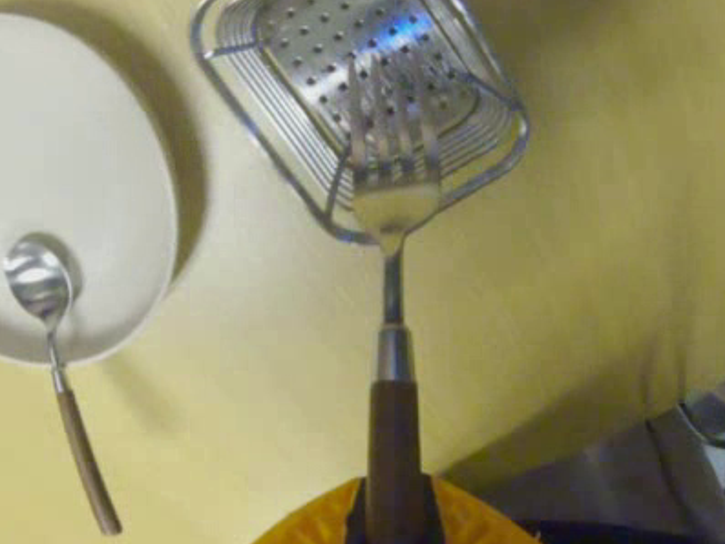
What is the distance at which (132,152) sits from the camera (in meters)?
0.272

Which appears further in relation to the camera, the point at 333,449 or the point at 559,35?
the point at 333,449

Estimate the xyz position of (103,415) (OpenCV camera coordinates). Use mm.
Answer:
(-174, 109, 363)

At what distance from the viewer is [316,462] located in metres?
0.371

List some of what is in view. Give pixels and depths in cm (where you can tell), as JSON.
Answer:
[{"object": "spoon", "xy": [52, 334], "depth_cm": 30.6}, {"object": "fork", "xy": [393, 278]}, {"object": "table", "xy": [687, 42], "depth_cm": 24.6}, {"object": "wire cutlery holder", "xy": [358, 64]}]

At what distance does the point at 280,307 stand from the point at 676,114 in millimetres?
238

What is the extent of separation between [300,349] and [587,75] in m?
0.223

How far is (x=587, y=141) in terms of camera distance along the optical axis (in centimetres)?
27.2

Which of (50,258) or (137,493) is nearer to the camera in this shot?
(50,258)

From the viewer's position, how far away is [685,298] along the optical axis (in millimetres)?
308

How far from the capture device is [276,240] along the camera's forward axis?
11.93 inches

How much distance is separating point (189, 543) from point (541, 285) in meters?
0.358

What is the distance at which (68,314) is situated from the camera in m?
0.316

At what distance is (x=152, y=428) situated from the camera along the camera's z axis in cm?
36.4

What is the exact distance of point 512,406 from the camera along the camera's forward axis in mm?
343

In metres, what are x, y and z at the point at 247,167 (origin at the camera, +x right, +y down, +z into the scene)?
(-0.057, -0.059, 0.287)

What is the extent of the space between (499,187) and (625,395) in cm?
17.7
